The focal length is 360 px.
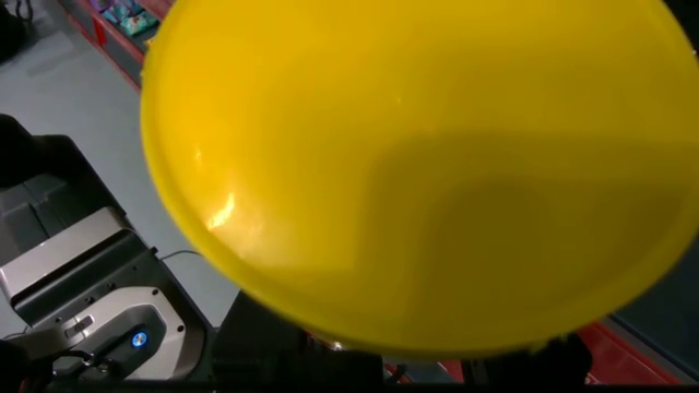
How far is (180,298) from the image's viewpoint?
17.26 inches

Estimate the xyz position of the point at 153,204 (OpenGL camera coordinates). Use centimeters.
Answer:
(-78.5, -2.4, -146.3)

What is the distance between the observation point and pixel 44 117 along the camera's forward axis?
5.792 feet

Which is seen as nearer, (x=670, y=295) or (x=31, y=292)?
(x=670, y=295)

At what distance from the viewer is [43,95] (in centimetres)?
183.8

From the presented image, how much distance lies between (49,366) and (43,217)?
20.2 centimetres

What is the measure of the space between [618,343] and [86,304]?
533 mm

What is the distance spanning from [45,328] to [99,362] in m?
0.078

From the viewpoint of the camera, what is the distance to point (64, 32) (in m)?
2.049

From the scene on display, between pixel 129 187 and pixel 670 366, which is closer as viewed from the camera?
pixel 670 366

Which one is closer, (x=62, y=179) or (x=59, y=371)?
(x=59, y=371)

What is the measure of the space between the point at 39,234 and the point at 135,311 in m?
0.175

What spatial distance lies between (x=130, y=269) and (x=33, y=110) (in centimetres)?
192.1

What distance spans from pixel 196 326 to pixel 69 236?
0.210 m

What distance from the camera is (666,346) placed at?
0.225 metres

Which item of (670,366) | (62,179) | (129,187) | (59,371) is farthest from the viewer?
(129,187)

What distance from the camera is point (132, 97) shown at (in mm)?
1749

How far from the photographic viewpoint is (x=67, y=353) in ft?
1.307

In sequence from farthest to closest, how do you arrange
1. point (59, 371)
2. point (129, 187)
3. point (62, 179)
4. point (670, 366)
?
point (129, 187) > point (62, 179) > point (59, 371) > point (670, 366)

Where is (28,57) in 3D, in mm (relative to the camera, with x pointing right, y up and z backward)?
(-1749, 784, -1991)

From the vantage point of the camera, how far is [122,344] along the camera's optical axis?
0.427 metres

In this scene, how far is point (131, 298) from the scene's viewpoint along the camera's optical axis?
43.0cm

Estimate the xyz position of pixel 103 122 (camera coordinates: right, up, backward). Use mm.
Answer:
(-1154, 362, -1705)
